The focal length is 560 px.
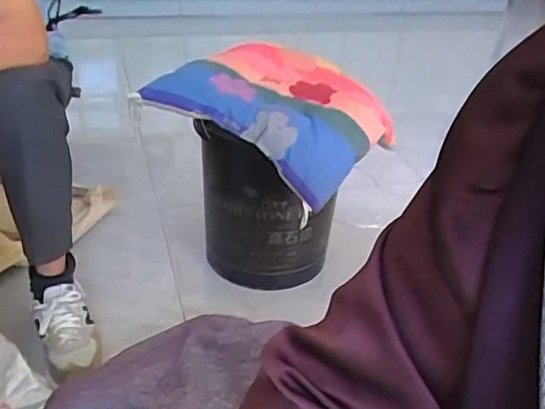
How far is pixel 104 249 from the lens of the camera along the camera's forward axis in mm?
1436

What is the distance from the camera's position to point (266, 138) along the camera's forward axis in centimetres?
100.9

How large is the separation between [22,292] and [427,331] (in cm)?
120.7

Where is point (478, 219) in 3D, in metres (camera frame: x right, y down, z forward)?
(0.090, 0.006, 0.242)

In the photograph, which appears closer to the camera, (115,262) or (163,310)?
(163,310)

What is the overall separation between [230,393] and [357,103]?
63.8 centimetres

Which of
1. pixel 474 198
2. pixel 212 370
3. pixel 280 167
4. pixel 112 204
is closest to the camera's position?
pixel 474 198

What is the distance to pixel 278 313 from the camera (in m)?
1.349

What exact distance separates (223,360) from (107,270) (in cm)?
78.4

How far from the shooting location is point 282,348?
354mm

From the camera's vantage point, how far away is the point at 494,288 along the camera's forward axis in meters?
0.238

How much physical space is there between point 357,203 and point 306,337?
1.502 metres

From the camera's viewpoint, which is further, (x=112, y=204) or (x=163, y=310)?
(x=112, y=204)

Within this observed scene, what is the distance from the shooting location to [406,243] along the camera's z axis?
11.48 inches

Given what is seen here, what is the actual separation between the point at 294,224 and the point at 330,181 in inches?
7.67

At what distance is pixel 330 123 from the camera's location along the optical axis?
3.463 ft

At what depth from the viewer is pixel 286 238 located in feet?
3.960

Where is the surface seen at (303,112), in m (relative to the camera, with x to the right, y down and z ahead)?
(0.059, -0.174, 1.053)

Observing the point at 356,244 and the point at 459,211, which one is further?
the point at 356,244

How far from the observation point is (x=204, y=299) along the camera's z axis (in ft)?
4.123

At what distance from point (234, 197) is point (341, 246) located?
413 millimetres

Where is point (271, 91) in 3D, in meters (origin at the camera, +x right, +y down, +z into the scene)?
(-0.002, -0.233, 1.143)

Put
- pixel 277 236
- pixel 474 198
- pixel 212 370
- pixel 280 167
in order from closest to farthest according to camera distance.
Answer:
pixel 474 198 → pixel 212 370 → pixel 280 167 → pixel 277 236
